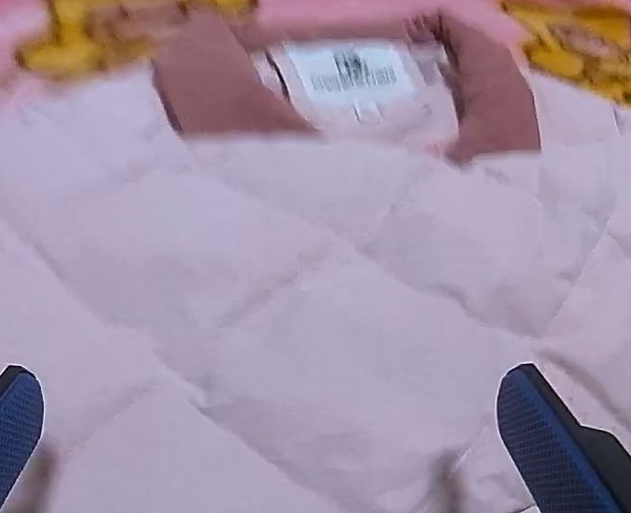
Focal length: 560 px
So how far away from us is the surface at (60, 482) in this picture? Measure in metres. Maybe 0.136 metres.
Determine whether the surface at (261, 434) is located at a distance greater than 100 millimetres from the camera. yes
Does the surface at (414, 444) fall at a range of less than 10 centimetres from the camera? no
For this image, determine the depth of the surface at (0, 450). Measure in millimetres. 89 millimetres or so.
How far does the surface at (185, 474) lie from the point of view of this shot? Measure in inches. Around 5.7 inches.
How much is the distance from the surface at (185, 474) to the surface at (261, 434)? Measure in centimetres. I'd say 2.5 centimetres.
